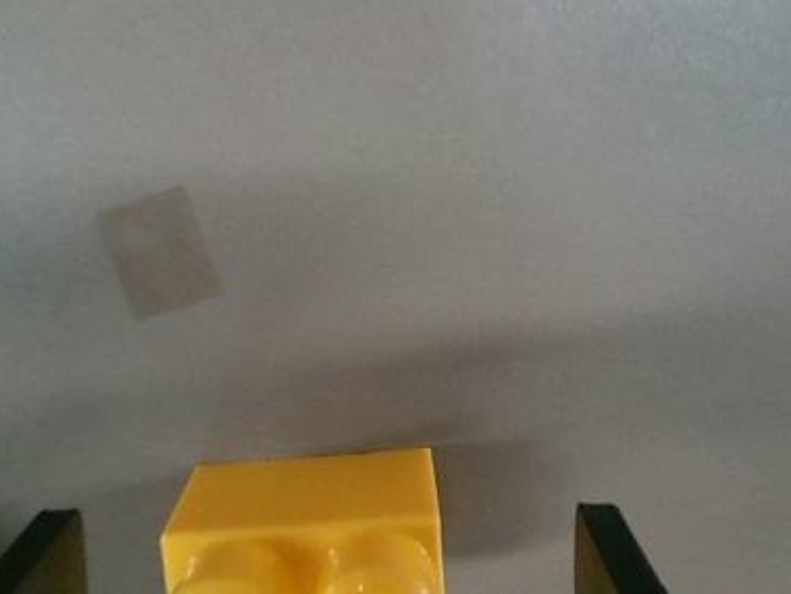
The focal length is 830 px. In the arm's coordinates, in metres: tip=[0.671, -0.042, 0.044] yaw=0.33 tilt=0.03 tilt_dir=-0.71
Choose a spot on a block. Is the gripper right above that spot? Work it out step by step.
Block: at (309, 554)
Where the gripper would land: (343, 423)
Gap right in the image ≈ -0.007 m
Gap up in the image ≈ -0.017 m
Image right, in the arm's axes = (cos(yaw), sin(yaw)) = (cos(0.33), sin(0.33)) = (0.946, 0.324)
Image up, in the arm's axes = (-sin(yaw), cos(yaw)) = (-0.324, 0.946)
Move = gap right × image right + gap up × image up = -0.007 × (0.946, 0.324) + (-0.017) × (-0.324, 0.946) = (-0.001, -0.018) m
New position = tip + move = (0.671, -0.042) + (-0.001, -0.018) = (0.670, -0.060) m
Distance to move = √((-0.001)² + (-0.018)²) = 0.018 m
Lined up (within 0.02 m)? 0.018 < 0.02, so yes
